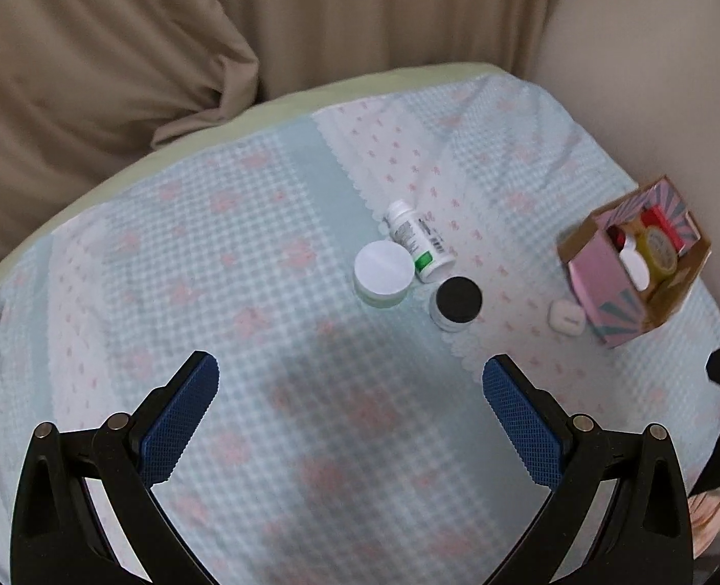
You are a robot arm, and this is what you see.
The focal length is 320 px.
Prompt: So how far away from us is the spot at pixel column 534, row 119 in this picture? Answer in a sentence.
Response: The scene depth at the spot at pixel column 534, row 119 is 51.8 centimetres.

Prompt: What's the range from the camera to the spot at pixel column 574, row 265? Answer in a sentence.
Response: From the lens, the spot at pixel column 574, row 265 is about 36.8 centimetres away.

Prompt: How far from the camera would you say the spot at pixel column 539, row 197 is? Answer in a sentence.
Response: The spot at pixel column 539, row 197 has a depth from the camera of 43.6 centimetres.

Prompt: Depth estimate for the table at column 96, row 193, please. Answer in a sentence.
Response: The table at column 96, row 193 has a depth from the camera of 46.2 centimetres.

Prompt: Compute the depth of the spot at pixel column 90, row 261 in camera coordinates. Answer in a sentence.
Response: The distance from the camera to the spot at pixel column 90, row 261 comes out to 38.6 centimetres.

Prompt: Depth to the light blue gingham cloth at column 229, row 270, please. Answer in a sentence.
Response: The camera is separated from the light blue gingham cloth at column 229, row 270 by 38.7 centimetres.

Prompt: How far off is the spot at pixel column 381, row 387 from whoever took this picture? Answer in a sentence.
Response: In this image, the depth of the spot at pixel column 381, row 387 is roughly 33.2 centimetres.

